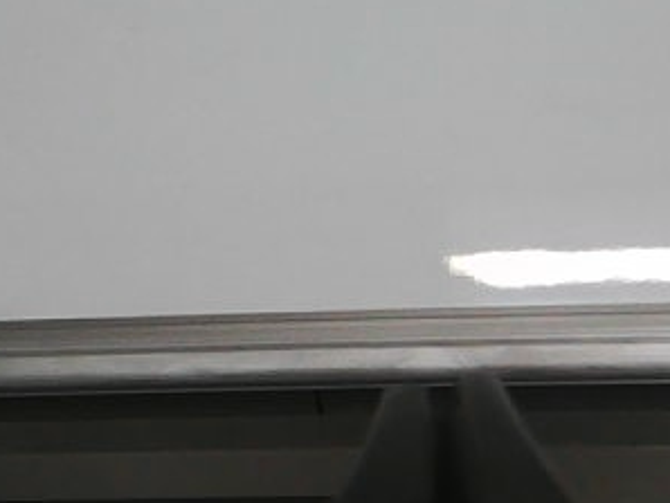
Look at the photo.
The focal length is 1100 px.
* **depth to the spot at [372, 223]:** 32 centimeters.
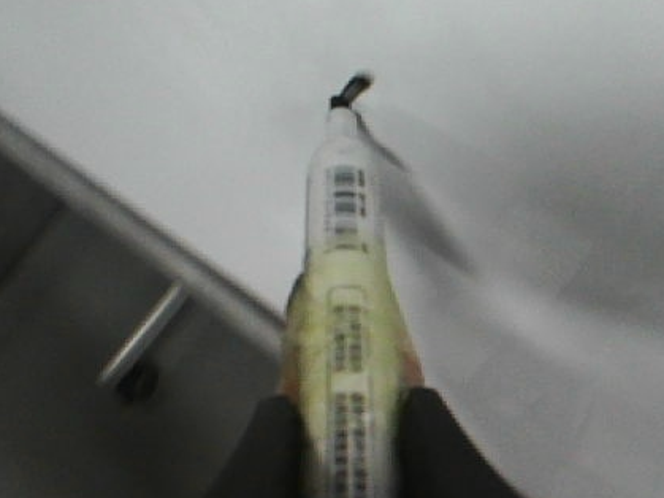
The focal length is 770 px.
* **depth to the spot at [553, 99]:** 13 centimeters.
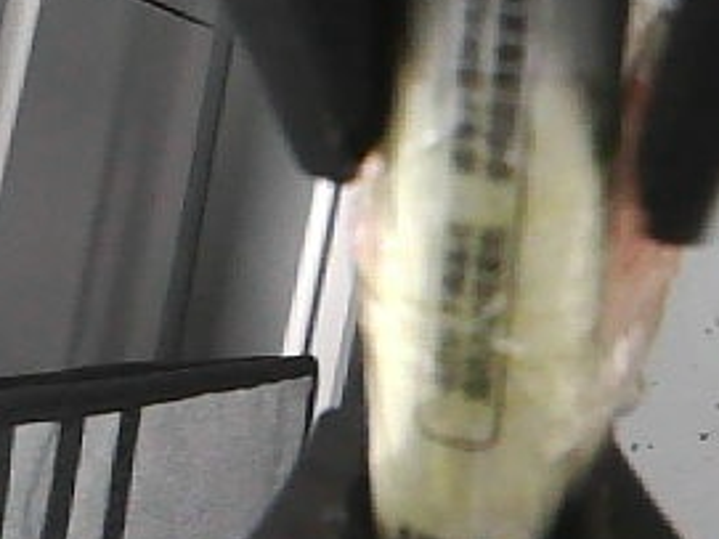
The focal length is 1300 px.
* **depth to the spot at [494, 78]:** 8 centimeters.
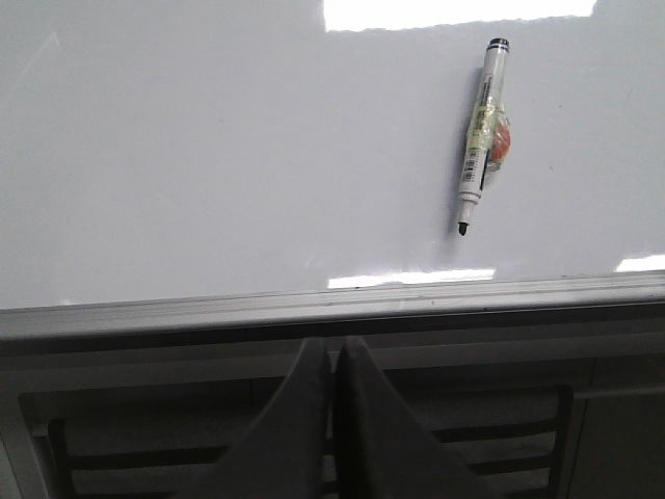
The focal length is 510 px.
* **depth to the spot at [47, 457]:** 39 centimeters.
